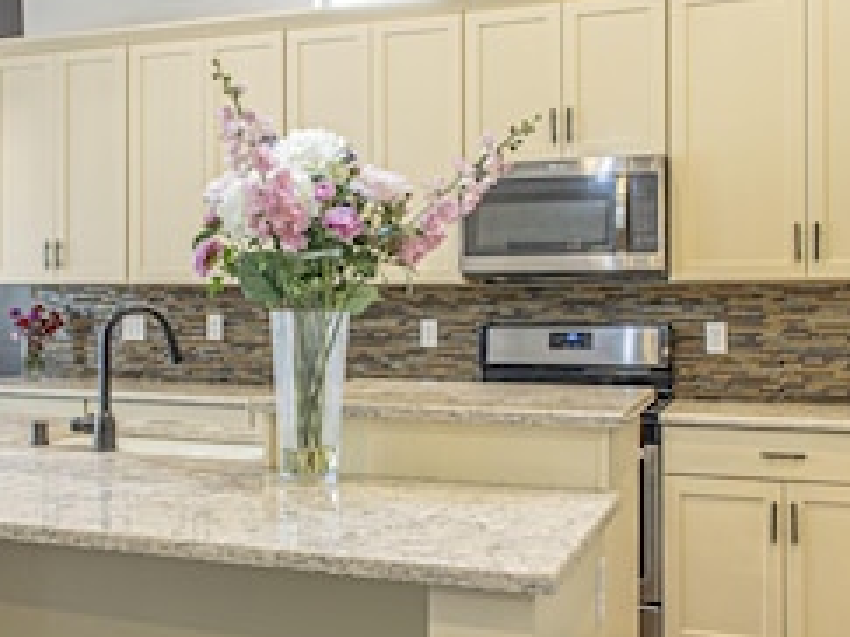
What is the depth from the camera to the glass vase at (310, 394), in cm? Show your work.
Opposite edges: (310, 308), (310, 480)
Real size across the view ≈ 31.5 cm
Size in pixels = 480 - 308 = 172 px
Focal length ≈ 1180 px
Distance from the camera = focal length × real size / size in pixels = 1180 × 31.5 / 172 = 216.1 cm
